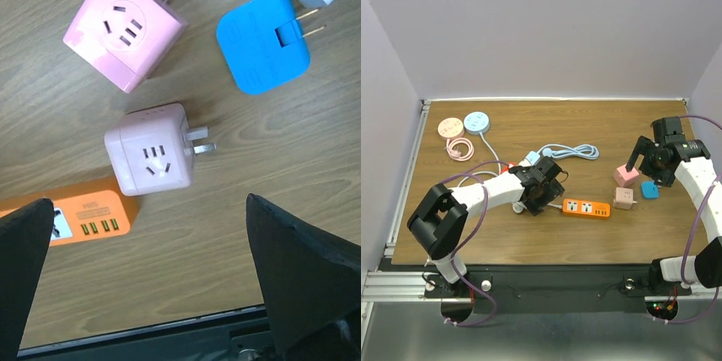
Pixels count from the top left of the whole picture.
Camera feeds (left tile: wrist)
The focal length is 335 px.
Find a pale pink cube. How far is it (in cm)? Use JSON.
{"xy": [152, 159], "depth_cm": 24.6}
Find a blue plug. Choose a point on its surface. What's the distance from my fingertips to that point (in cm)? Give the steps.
Where the fingertips would meet: pixel (148, 204), depth ~ 14.9 cm
Blue plug: pixel (261, 40), depth ~ 24.1 cm
Ahead = object depth - fingertip depth = 24.1 - 14.9 = 9.2 cm
Right of the fingertips ~ 7.9 cm
Down from the fingertips ~ -10.6 cm
Total distance = sqrt(ahead**2 + right**2 + down**2) = sqrt(9.2**2 + 7.9**2 + (-10.6)**2) = 16.1 cm
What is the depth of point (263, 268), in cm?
12.3
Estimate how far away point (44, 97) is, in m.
0.305
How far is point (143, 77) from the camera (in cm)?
22.7
